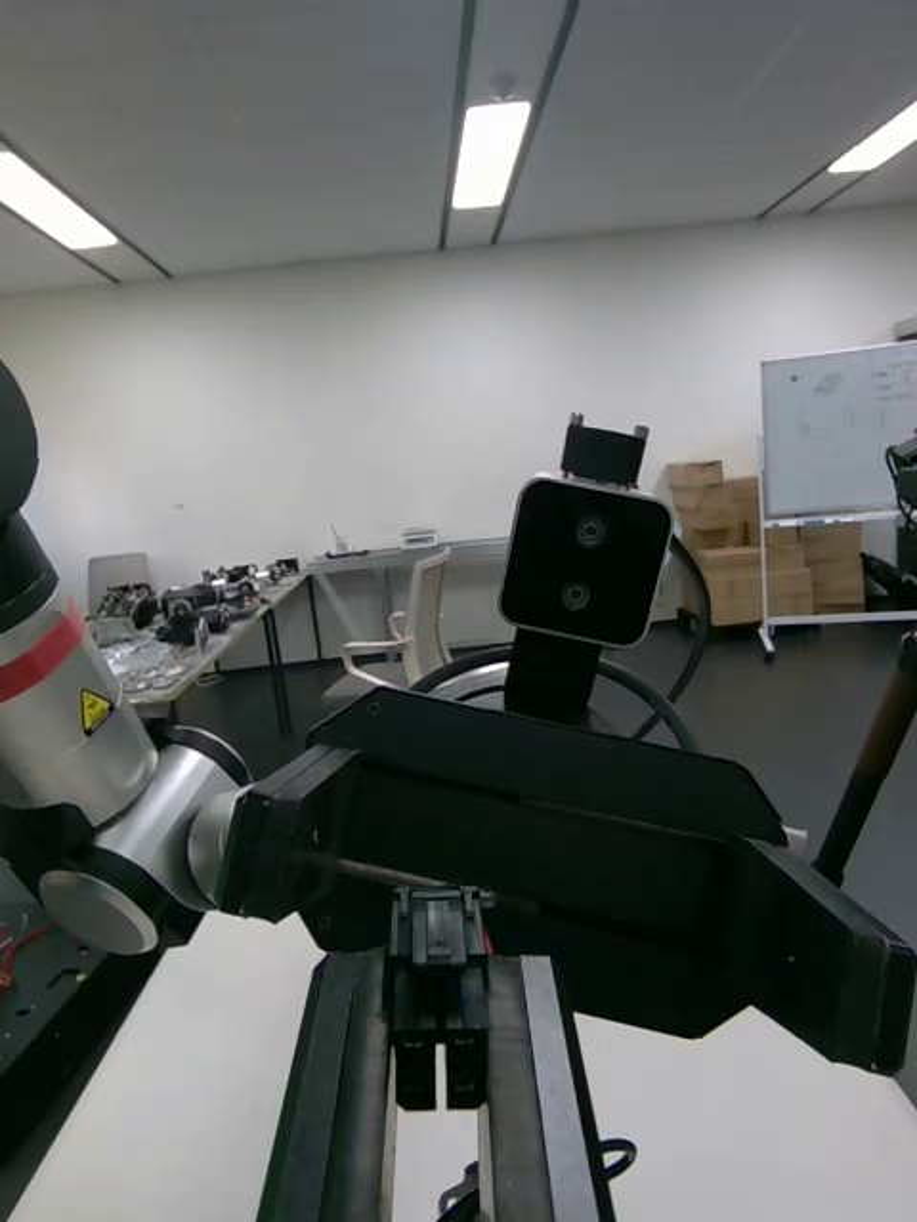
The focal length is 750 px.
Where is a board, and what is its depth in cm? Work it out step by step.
Location: (826, 430)
Edge pixels: (839, 352), (839, 510)
Span in pixels = 510 - 352 = 158 px
Actual span ~ 84.2 cm
Distance = focal length * actual span / span in pixels = 750 * 84.2 / 158 = 399.7 cm
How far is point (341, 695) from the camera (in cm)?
282.5
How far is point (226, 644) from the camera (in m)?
2.890
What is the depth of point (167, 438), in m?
4.916
